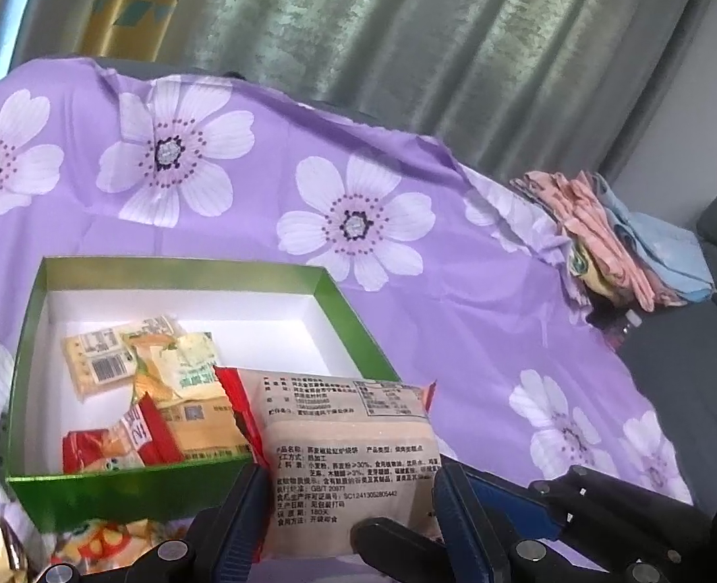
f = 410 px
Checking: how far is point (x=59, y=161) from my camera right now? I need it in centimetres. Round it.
45 cm
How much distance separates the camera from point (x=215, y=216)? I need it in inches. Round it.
22 in
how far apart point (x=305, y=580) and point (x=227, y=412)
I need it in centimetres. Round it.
13 cm
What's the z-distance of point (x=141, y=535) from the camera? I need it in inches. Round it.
6 in
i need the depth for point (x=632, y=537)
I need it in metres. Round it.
0.10 m
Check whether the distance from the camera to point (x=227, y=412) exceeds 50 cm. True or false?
false
